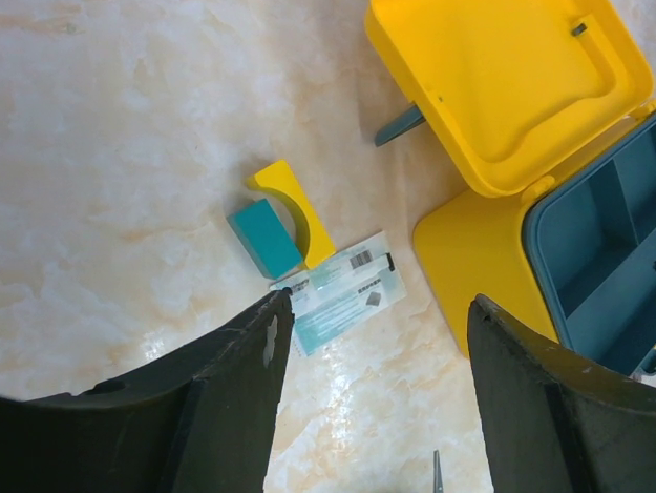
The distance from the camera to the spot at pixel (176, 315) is 0.307 meters.
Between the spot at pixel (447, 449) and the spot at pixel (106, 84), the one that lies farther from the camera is the spot at pixel (447, 449).
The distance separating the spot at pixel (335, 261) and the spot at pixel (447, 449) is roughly 0.206 meters.
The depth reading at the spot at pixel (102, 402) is 0.065 meters.
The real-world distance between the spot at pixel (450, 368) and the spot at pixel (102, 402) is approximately 0.375 meters.
